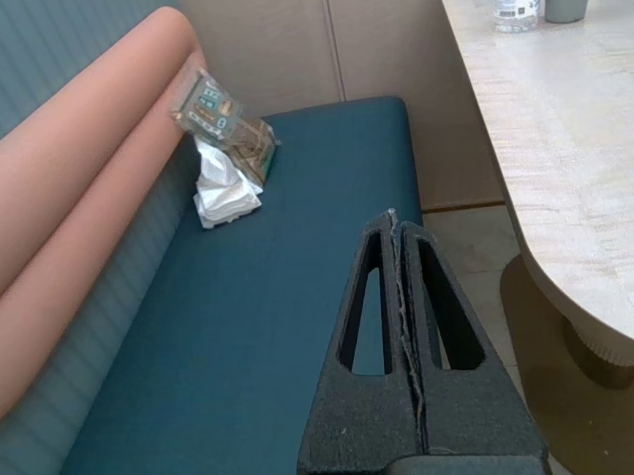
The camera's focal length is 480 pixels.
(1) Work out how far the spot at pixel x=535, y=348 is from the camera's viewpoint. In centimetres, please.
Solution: 114.9 centimetres, roughly.
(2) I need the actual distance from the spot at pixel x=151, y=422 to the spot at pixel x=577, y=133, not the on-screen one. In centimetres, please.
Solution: About 69.0 centimetres.
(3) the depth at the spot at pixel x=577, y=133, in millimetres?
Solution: Roughly 493 millimetres.
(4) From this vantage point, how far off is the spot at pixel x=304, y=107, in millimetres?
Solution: The depth is 1618 millimetres.
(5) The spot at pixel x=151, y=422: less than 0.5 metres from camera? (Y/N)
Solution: N.
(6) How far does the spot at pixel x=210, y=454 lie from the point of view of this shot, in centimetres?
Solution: The depth is 65.1 centimetres.
